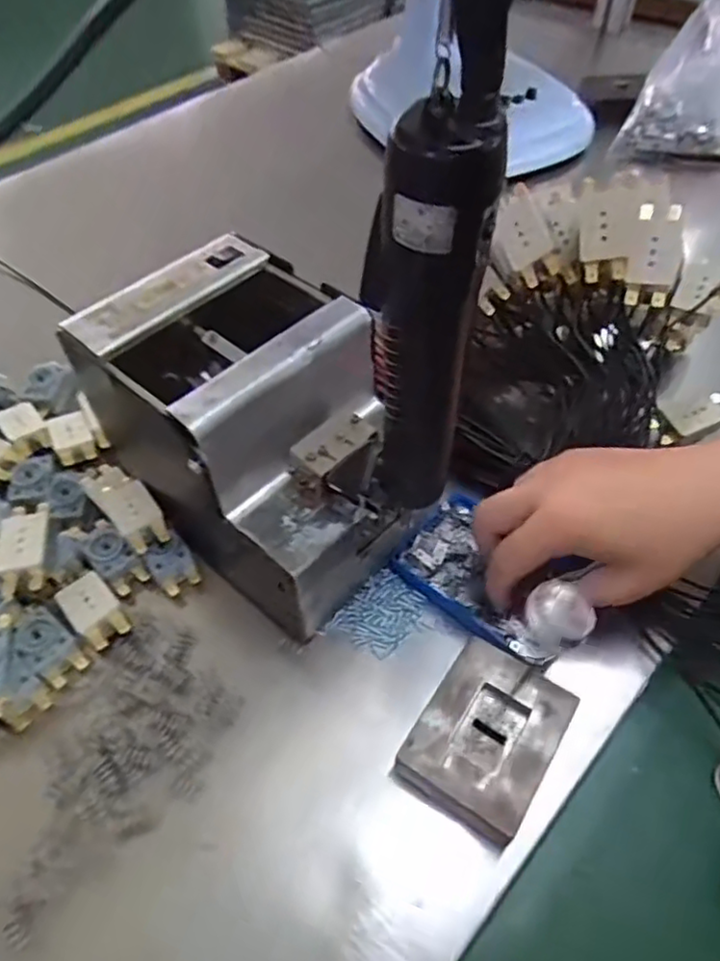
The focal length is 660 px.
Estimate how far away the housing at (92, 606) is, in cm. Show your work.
Edge pixels: (65, 586), (107, 646)
Physical size parallel to the image plane ≈ 4.3 cm
Size in the image = √((107 - 65)² + (646 - 586)²) = 73 px
Depth = focal length · physical size / size in the image = 660 · 4.3 / 73 = 38.9 cm
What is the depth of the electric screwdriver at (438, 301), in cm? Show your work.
Edge pixels: (454, 100), (381, 490)
Physical size parallel to the image plane ≈ 16.7 cm
Size in the image = √((454 - 381)² + (490 - 100)²) = 397 px
Depth = focal length · physical size / size in the image = 660 · 16.7 / 397 = 27.8 cm
